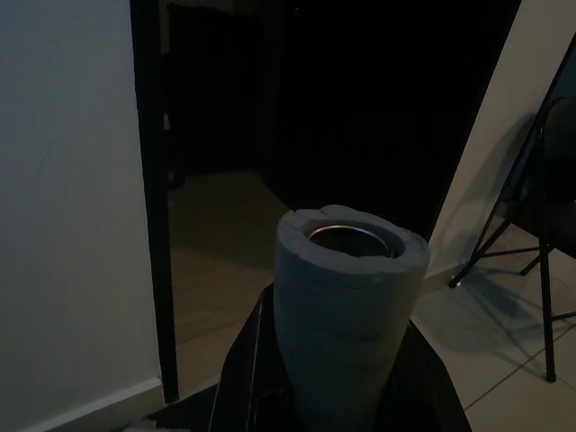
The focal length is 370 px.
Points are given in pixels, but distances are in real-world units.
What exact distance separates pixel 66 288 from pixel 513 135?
1.130 metres

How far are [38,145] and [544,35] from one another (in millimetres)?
1066

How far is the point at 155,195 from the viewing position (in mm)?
531

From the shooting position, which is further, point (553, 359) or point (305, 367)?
point (553, 359)

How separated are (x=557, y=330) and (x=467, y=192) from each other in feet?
1.759

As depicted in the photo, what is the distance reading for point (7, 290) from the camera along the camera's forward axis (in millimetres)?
485

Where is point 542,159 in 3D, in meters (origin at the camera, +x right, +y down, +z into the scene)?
(0.658, -0.135, 0.924)

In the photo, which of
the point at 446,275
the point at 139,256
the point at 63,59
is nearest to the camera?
the point at 63,59

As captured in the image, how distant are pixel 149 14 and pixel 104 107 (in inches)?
4.95

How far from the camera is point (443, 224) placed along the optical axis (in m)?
1.049

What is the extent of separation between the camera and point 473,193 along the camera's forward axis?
105.8cm

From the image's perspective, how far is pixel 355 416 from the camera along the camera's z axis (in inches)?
2.57

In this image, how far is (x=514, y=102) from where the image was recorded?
931mm

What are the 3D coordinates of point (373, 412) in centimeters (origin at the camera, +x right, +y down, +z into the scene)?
(1.7, 3.9, 6.9)

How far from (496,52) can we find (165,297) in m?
0.858

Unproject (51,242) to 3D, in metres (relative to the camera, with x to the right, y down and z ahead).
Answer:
(-0.319, 0.042, 0.487)

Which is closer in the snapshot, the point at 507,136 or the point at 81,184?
the point at 81,184

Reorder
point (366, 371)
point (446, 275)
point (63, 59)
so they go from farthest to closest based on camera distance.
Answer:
point (446, 275)
point (63, 59)
point (366, 371)

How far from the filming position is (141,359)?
0.677 metres

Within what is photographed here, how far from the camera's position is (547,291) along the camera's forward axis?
93.1cm

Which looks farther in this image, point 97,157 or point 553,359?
point 553,359

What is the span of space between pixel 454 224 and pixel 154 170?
0.911 meters

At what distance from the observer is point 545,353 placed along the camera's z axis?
0.942m
